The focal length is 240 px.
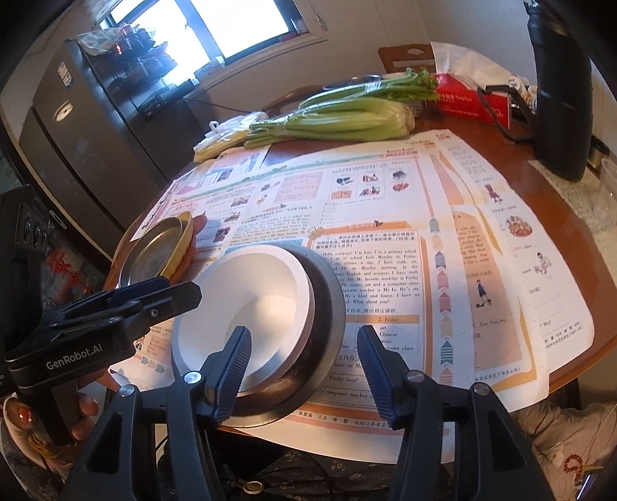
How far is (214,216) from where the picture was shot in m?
0.361

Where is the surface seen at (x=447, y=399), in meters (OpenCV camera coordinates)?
(0.052, 0.047, 0.065)

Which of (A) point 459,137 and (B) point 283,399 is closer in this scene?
(B) point 283,399

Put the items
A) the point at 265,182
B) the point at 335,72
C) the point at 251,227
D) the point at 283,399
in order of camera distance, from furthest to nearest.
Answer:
the point at 335,72 > the point at 265,182 > the point at 251,227 > the point at 283,399

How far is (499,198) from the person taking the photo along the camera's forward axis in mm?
188

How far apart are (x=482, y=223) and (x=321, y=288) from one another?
17.2 cm

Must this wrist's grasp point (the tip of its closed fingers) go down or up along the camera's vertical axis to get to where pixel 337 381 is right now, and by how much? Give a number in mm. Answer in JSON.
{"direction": "down", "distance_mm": 42}

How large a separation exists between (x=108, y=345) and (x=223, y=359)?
5.7cm

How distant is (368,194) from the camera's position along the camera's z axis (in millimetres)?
257

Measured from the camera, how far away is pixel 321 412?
0.469 feet

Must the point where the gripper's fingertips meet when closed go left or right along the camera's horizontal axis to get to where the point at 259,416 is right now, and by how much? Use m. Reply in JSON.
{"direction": "left", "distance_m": 0.028}

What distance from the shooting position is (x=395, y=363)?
8.6 centimetres

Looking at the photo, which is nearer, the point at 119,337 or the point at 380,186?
the point at 119,337

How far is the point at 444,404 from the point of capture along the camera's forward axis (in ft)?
0.210

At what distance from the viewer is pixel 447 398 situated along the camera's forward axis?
0.066 metres

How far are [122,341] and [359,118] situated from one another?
403 millimetres

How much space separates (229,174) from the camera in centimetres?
46.5

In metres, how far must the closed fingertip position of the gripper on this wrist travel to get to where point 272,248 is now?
0.068

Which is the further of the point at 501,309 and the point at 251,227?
the point at 251,227

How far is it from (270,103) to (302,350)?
58.51 inches

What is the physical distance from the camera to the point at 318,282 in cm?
16.1

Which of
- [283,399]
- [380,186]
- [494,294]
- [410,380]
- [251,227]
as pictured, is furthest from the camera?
[251,227]

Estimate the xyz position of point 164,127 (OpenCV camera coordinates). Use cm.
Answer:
(-73.9, -74.3, 90.5)

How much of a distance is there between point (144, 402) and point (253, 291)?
5.27 inches

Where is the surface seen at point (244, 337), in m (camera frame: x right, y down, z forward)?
(-0.030, 0.033, 0.109)

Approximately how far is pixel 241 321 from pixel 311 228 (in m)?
0.126

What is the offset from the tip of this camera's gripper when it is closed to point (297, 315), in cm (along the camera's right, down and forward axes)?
(-0.6, -1.1, -0.1)
